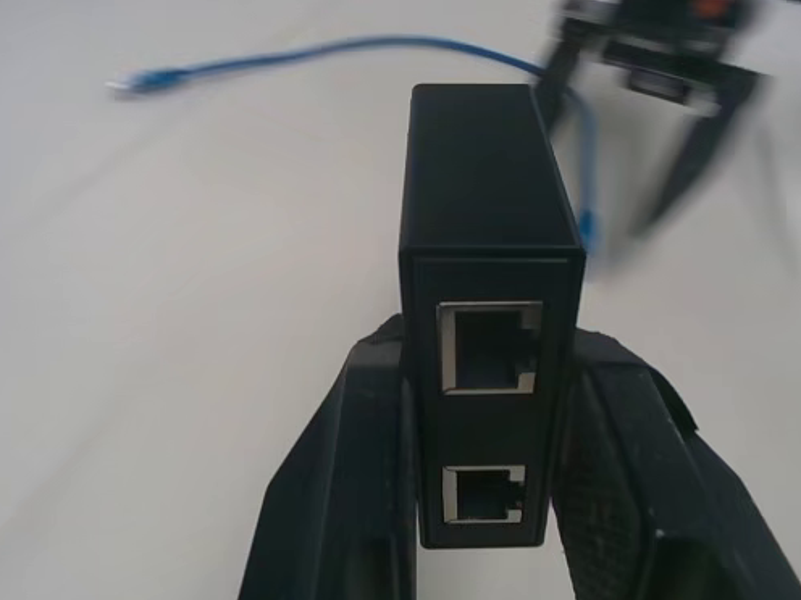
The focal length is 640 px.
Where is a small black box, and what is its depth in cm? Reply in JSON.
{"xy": [491, 247], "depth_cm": 7.1}
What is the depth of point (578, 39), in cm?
28.5
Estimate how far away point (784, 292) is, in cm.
27.5
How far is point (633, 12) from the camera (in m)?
0.260
